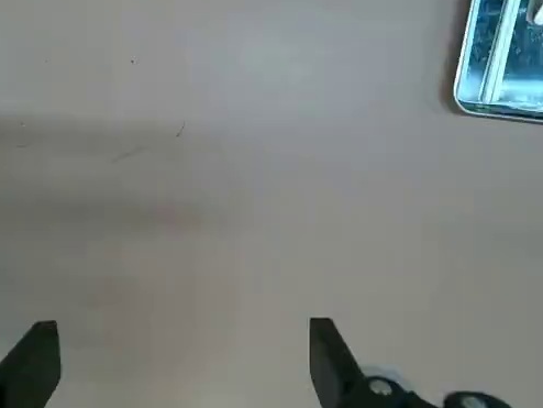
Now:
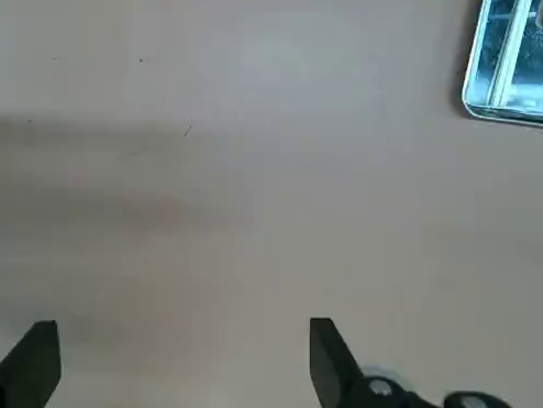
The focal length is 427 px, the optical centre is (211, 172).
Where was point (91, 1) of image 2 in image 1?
[84, 3]
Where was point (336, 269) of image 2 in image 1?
[332, 268]
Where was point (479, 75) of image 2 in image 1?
[471, 71]
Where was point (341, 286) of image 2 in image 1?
[336, 284]
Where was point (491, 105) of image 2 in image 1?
[483, 100]
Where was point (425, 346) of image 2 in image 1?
[422, 344]
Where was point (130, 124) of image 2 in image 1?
[123, 125]
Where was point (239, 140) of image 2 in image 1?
[232, 139]
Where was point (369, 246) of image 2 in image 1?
[364, 244]
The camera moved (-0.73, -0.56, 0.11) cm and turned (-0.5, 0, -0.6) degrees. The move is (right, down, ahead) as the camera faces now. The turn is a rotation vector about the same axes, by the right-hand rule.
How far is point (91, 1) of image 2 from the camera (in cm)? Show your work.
Match in image 1: (84, 3)
Lens distortion: small
Without the rotation = (84, 3) rotated by (0.5, 0, 0.6) degrees = (85, -3)
Parallax in x = 85 - 91 = -6 px, too small to triangulate
Depth by eye ≈ 49.4 cm
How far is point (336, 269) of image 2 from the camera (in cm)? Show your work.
Match in image 1: (332, 268)
Lens distortion: small
Without the rotation = (332, 268) rotated by (0.5, 0, 0.6) degrees = (331, 265)
Parallax in x = 331 - 336 = -5 px, too small to triangulate
Depth by eye ≈ 54.5 cm
